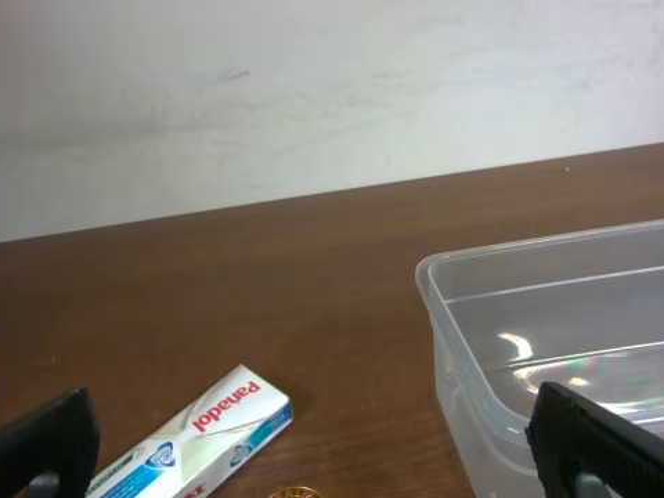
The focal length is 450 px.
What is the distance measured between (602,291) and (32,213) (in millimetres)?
653

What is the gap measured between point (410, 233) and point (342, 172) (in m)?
0.16

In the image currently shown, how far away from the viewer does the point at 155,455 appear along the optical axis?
0.810ft

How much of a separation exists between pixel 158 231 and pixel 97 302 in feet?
0.49

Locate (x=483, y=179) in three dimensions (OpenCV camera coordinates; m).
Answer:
(0.202, -0.094, 0.607)

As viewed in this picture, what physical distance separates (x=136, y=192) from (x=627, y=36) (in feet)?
2.18

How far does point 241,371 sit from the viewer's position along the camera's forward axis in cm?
30.4

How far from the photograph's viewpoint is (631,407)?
28.0 cm

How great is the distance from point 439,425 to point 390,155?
40.5 centimetres

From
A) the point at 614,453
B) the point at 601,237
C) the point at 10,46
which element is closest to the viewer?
the point at 614,453

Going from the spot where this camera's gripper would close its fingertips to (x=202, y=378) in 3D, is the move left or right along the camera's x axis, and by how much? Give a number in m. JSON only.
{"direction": "left", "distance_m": 0.096}

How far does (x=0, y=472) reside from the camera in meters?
0.07

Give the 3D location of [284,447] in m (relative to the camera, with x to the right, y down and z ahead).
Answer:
(-0.030, 0.125, 0.281)

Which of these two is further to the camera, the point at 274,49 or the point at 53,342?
the point at 274,49

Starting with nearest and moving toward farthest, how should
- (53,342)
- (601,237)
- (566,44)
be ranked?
(601,237) < (53,342) < (566,44)

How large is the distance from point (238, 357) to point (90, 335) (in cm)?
15.3

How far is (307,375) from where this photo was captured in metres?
0.33

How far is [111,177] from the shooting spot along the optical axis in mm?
579

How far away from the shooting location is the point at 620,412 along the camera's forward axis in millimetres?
277

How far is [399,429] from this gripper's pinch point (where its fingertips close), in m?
0.21

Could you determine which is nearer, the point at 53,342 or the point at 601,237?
the point at 601,237

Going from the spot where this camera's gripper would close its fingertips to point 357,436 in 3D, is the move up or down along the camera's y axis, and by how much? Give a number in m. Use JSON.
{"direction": "down", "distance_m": 0.084}

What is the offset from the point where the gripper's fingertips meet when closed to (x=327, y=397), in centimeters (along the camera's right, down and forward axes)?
(0.0, 6.9, 21.7)

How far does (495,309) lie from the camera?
0.29 m

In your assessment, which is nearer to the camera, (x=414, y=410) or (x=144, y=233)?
(x=414, y=410)

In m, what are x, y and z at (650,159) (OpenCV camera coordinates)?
(0.421, -0.118, 0.600)

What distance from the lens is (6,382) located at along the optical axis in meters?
0.36
